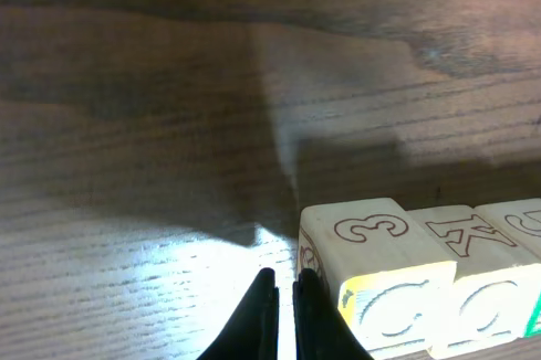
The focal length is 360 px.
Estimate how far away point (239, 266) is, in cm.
10.6
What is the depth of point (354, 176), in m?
0.10
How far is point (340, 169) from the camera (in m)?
0.10
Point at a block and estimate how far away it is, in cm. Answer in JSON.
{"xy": [385, 267], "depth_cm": 8.1}
